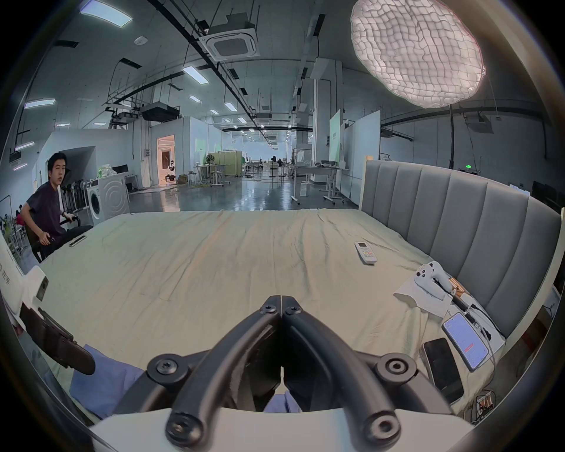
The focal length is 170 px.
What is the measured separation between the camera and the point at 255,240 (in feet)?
2.12

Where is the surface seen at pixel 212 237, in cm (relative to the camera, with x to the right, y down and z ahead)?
(-29.5, 4.6, 65.9)

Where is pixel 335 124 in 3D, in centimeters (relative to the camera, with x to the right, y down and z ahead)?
(131.2, -253.9, 355.6)

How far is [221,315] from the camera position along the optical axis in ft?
1.01

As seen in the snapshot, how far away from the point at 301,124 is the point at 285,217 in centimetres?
701.4

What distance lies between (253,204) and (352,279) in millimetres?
2992

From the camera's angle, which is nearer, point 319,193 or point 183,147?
point 319,193

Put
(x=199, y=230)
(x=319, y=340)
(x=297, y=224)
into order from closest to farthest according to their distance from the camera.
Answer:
(x=319, y=340) → (x=199, y=230) → (x=297, y=224)

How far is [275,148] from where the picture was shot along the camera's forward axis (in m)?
6.62

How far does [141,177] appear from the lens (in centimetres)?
526.7

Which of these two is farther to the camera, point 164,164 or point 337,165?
point 164,164

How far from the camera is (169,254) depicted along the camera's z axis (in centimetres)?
50.8

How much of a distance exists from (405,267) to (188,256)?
2.441 ft

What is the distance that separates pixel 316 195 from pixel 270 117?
16.313ft

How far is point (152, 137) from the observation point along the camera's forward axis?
5.34 metres

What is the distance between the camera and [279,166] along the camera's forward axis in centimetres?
655.7

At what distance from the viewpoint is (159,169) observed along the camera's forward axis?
19.484 ft

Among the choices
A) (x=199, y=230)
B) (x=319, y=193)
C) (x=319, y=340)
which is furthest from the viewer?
(x=319, y=193)

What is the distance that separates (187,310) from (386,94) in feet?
29.92

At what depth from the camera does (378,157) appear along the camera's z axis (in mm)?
2192

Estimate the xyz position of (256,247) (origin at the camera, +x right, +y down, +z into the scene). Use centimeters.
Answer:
(-9.6, 7.6, 59.5)

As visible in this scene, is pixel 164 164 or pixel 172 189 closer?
pixel 172 189

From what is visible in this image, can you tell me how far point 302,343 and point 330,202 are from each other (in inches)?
140.83
